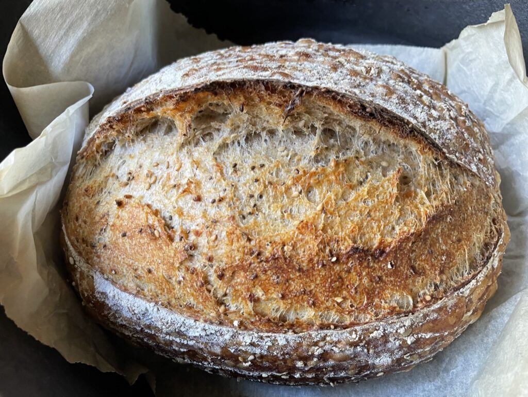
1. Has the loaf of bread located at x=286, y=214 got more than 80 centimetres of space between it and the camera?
no
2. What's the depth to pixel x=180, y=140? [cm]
Somewhere near 41 centimetres.
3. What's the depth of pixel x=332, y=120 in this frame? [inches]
It's about 16 inches away.
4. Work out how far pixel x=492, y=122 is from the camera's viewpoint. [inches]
Depth: 19 inches.
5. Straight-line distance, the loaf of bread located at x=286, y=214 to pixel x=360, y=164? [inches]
Roughly 2 inches in a straight line.
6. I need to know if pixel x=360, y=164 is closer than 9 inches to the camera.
no
